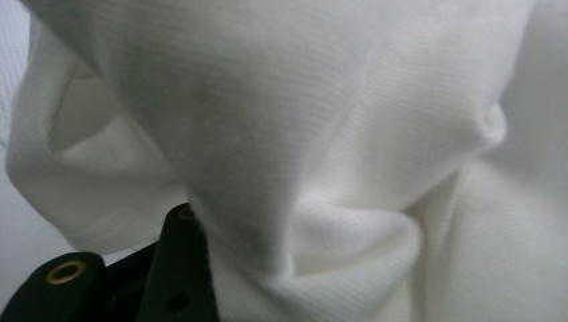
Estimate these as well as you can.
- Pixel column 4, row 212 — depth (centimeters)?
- Its depth is about 23.9 centimeters.
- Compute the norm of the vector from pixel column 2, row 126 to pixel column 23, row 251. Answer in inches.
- It comes to 4.6 inches.
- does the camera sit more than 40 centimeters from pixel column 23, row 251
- no
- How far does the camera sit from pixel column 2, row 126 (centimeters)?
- I'd say 26.2 centimeters.
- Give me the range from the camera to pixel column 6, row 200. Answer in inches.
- Depth: 9.5 inches.
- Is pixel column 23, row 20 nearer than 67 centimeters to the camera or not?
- yes
